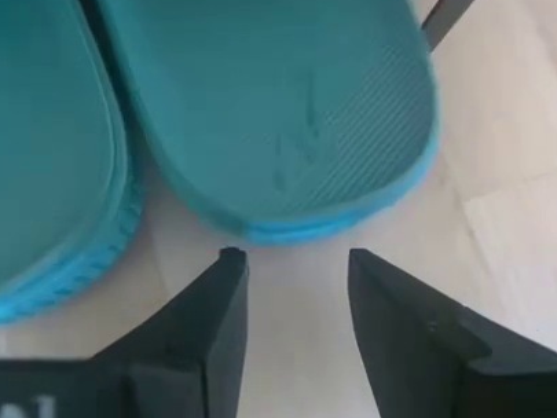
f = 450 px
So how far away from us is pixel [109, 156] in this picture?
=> 108 millimetres
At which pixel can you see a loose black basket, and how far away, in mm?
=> Not in this picture
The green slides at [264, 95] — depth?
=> 117 millimetres
